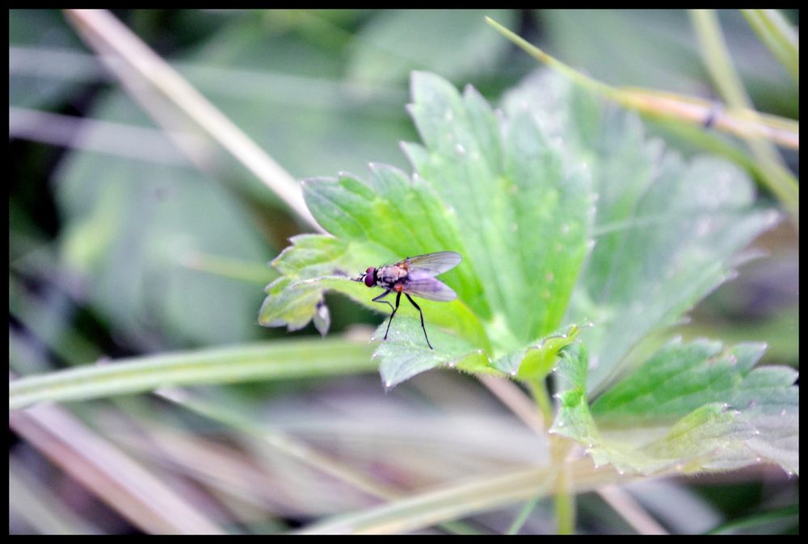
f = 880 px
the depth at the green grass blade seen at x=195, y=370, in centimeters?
I'd estimate 7.1 centimeters.
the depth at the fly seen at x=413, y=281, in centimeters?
I'd estimate 6.0 centimeters.
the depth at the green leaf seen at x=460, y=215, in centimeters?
I'd estimate 6.6 centimeters.
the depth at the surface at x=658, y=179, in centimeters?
I'd estimate 7.6 centimeters.
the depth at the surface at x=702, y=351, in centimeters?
I'd estimate 6.2 centimeters.
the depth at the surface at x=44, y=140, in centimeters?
I'd estimate 10.3 centimeters.
